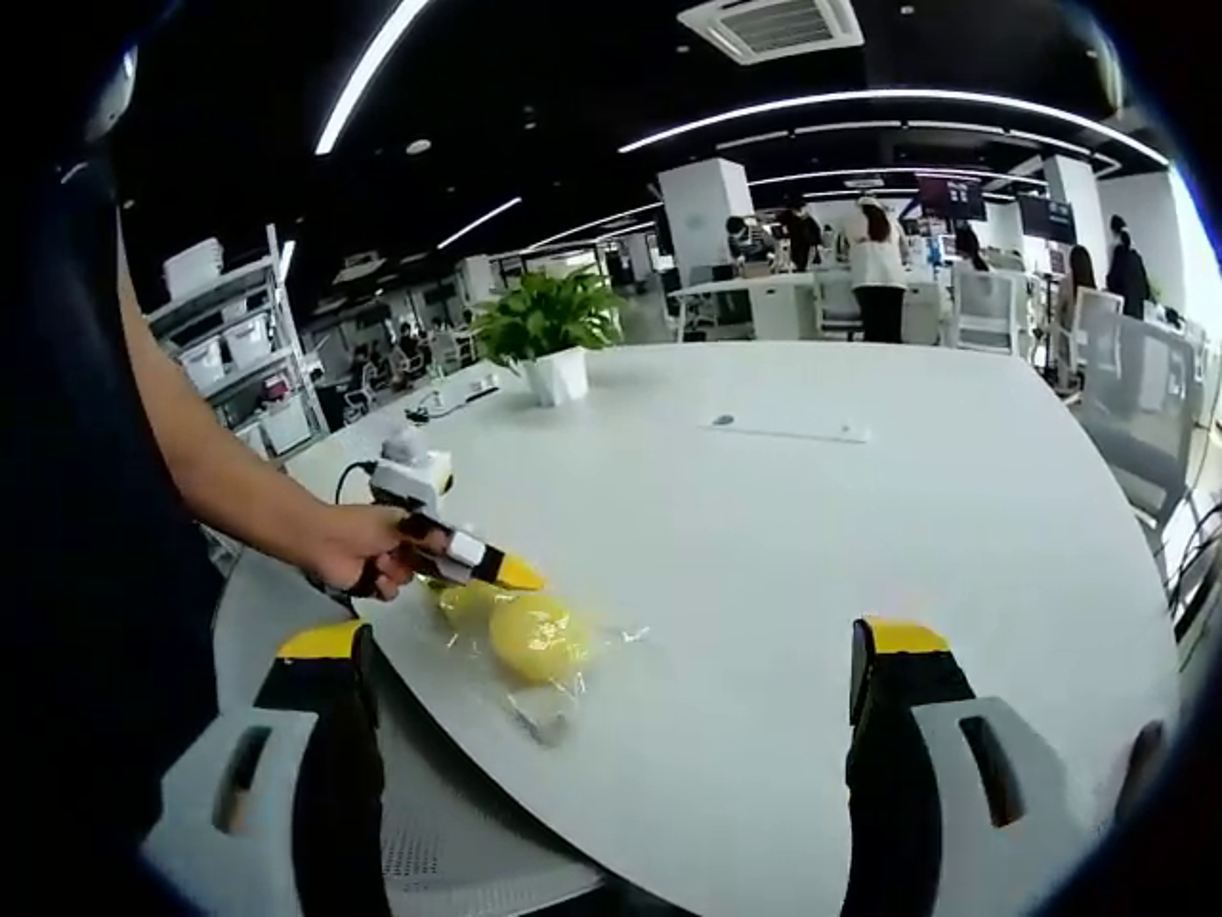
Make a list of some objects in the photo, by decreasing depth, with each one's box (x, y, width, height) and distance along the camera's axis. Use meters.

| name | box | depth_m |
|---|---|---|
| white office chair | [813, 269, 50, 73] | 2.679 |
| white office chair | [901, 283, 40, 63] | 2.111 |
| white storage bin | [260, 395, 51, 60] | 1.728 |
| potted green plant | [472, 269, 149, 138] | 0.832 |
| yellow lemon | [437, 581, 67, 48] | 0.372 |
| yellow lemon | [489, 594, 101, 90] | 0.286 |
| clear plastic bag | [433, 583, 214, 162] | 0.272 |

